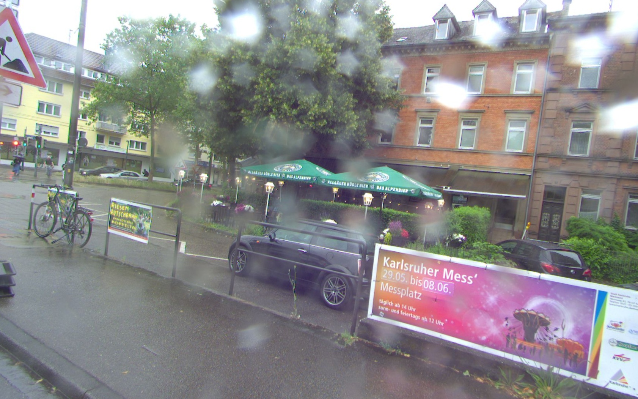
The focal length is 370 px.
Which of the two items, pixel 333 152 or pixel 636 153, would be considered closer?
pixel 636 153

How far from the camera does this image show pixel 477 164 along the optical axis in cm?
2351

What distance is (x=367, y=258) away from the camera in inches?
258

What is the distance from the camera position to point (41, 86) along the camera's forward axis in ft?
14.2

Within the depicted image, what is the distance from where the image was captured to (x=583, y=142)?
21.2 m

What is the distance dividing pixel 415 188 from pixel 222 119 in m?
13.9

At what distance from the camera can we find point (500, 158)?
2284 cm

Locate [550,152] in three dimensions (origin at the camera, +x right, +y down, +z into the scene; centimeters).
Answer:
(1342, -264, 2138)

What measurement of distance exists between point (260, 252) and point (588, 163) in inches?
821

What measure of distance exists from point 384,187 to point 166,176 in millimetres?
53642

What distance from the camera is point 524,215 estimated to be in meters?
22.1

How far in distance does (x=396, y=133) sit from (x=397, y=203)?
470 cm

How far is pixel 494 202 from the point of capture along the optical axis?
2291 centimetres

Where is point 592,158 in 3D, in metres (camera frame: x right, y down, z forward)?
(15.04, -2.19, 20.22)

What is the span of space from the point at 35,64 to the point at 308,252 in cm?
464

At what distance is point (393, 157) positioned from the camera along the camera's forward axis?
26333mm

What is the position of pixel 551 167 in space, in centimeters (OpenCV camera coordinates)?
(1349, -178, 2132)

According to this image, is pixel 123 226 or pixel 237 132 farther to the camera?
pixel 237 132

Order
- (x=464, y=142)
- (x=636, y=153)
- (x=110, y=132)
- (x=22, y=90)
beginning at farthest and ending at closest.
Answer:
(x=110, y=132) > (x=464, y=142) > (x=636, y=153) > (x=22, y=90)

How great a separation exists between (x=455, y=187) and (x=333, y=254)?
16.8m

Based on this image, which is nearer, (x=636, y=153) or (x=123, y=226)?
(x=123, y=226)

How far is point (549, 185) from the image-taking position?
841 inches

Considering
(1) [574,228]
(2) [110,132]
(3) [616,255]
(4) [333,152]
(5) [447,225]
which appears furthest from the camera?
(2) [110,132]
